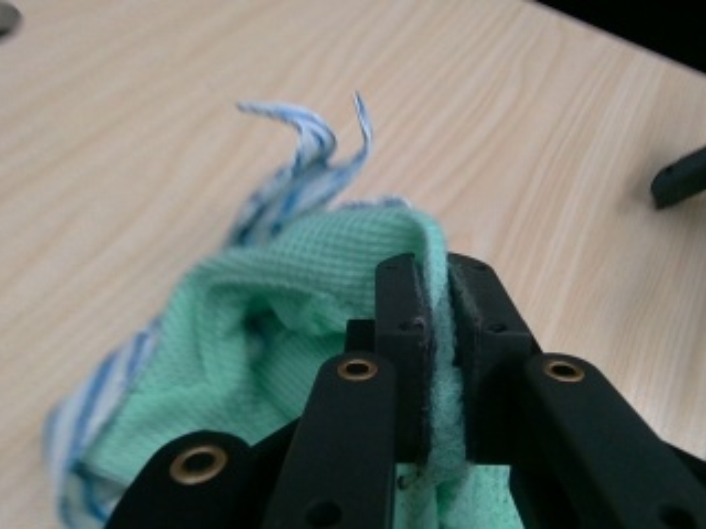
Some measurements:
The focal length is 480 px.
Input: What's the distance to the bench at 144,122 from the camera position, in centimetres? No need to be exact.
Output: Approximately 23 centimetres.
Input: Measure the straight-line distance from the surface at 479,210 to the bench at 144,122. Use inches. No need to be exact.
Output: Approximately 6 inches.
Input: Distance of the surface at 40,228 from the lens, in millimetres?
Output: Approximately 196 millimetres.
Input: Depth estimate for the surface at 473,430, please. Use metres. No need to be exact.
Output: Approximately 0.08 metres.
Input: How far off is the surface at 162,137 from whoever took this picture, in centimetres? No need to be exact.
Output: Approximately 23 centimetres.
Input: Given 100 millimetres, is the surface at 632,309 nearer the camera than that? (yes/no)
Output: No.
